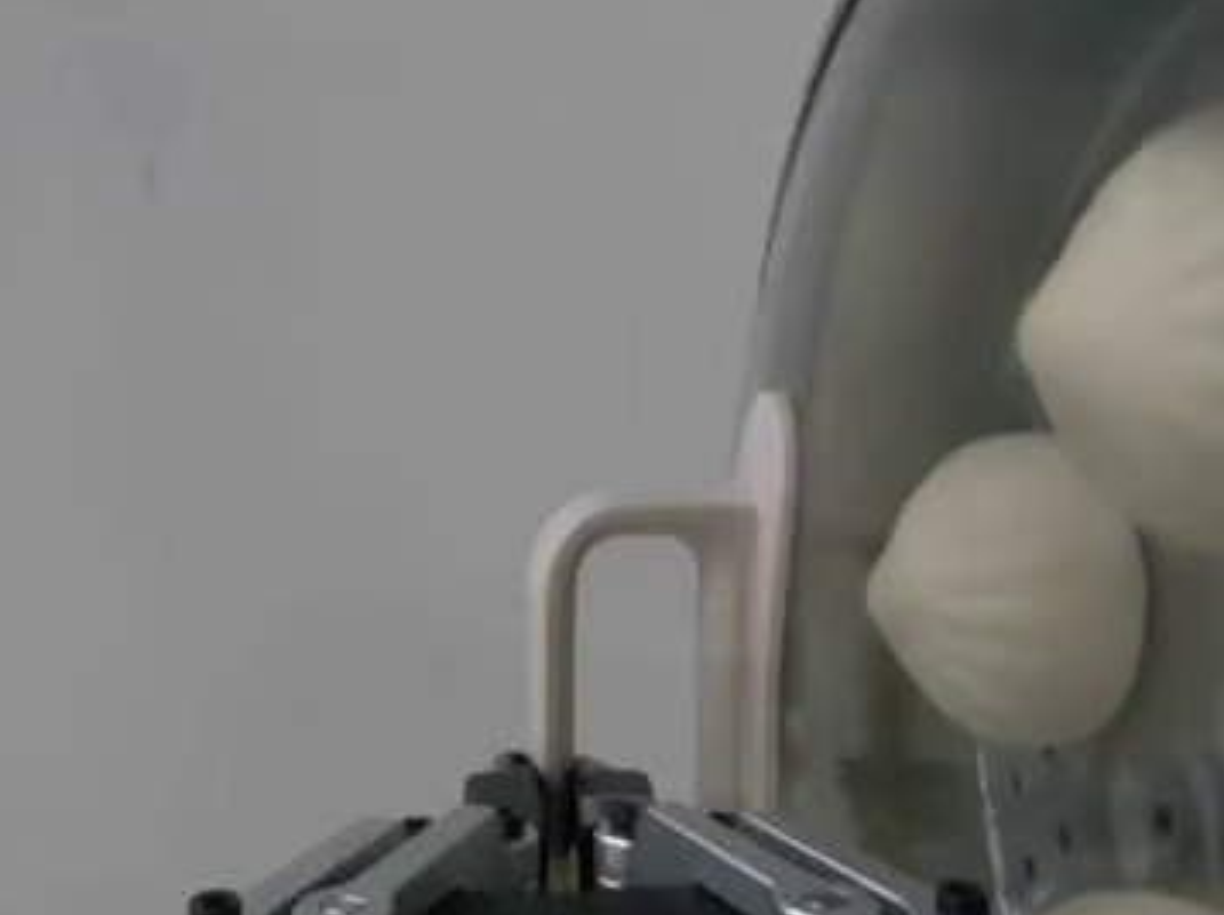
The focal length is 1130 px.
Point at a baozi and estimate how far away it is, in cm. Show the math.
Location: (1006, 598)
Edge pixels: (917, 489), (1115, 707)
Size in the image = sqrt((1115 - 917)**2 + (707 - 489)**2) = 294 px
Actual size ~ 6.7 cm
Depth = focal length * actual size / size in the image = 1130 * 6.7 / 294 = 25.8 cm
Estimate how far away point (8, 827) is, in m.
0.526
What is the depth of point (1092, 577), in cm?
24.8
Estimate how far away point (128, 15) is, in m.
0.469
